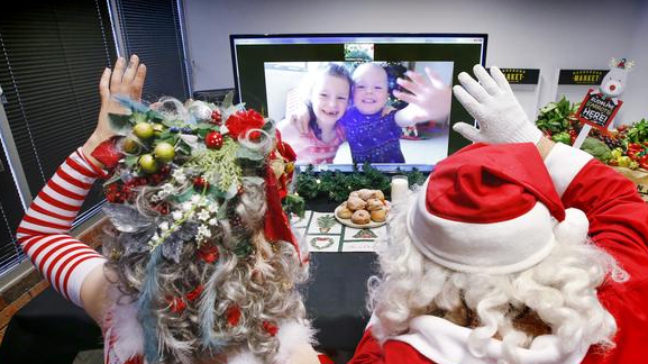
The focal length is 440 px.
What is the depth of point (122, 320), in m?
0.745
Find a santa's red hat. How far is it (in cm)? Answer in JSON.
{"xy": [492, 211], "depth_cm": 65.7}
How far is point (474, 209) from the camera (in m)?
0.661
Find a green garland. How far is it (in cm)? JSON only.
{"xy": [349, 182], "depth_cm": 176.7}
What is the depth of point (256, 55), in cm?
176.3
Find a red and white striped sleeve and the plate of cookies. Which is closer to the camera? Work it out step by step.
Red and white striped sleeve: pixel (57, 227), depth ≈ 86.4 cm
Plate of cookies: pixel (363, 209), depth ≈ 156.9 cm
Comparison: 86.4 < 156.9
Answer: red and white striped sleeve
